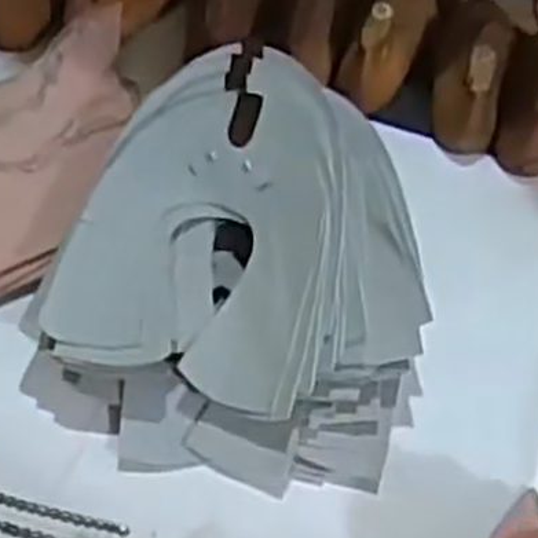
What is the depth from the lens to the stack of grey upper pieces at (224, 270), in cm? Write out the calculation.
Edge pixels: (258, 44), (261, 490)
Actual size across the line of sight ≈ 23.3 cm
Size in pixels = √((261 - 258)² + (490 - 44)²) = 446 px
Focal length ≈ 1060 px
Depth = focal length · actual size / size in pixels = 1060 · 23.3 / 446 = 55.4 cm
